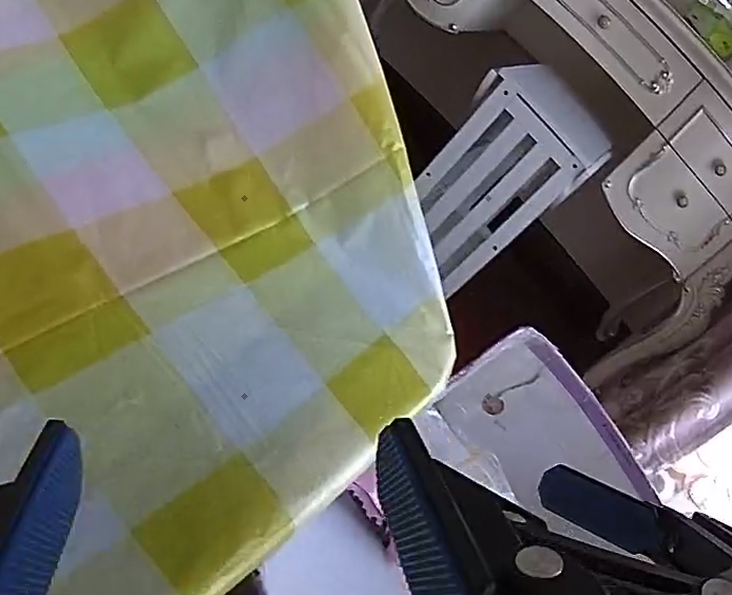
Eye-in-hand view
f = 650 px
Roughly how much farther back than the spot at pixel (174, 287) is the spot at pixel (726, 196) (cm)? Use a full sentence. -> Measured from the camera, the spot at pixel (726, 196) sits behind the spot at pixel (174, 287) by 92.5 cm.
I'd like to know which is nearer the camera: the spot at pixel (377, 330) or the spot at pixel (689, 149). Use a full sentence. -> Comparing the spot at pixel (377, 330) with the spot at pixel (689, 149), the nearer to the camera is the spot at pixel (377, 330).
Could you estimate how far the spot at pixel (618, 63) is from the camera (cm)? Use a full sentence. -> The spot at pixel (618, 63) sits 121.1 cm from the camera.
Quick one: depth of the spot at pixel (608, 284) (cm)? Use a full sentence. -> The distance between the lens and the spot at pixel (608, 284) is 185.2 cm.
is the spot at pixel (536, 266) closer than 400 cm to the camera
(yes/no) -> Yes
